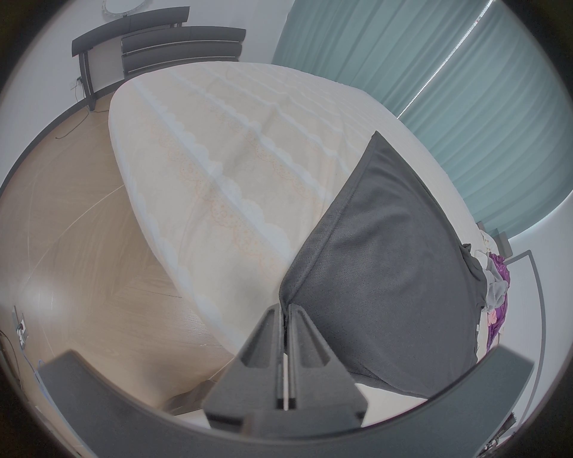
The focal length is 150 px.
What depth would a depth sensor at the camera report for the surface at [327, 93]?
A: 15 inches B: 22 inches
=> A
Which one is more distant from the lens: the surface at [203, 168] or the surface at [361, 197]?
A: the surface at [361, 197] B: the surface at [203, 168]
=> A
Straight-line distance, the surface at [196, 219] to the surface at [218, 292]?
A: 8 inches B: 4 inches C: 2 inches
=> C
